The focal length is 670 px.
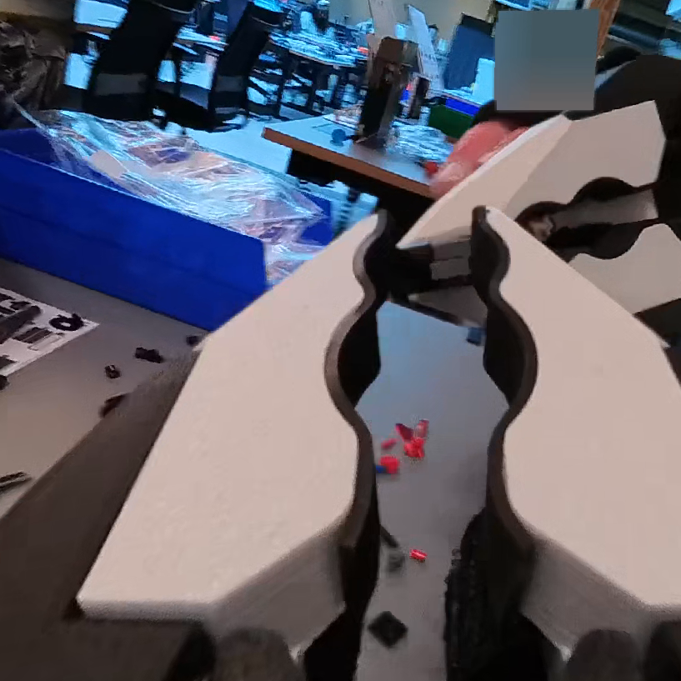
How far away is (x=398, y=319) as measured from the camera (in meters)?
0.774

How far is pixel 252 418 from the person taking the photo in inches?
3.41

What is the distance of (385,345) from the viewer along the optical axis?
2.299 feet

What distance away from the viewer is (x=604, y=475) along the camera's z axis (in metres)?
0.073

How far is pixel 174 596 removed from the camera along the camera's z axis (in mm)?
69

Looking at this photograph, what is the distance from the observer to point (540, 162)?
6.75 inches

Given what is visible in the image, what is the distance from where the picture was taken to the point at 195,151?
0.757 metres

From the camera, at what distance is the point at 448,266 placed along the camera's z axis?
6.34 inches

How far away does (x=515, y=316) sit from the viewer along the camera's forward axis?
0.098 m
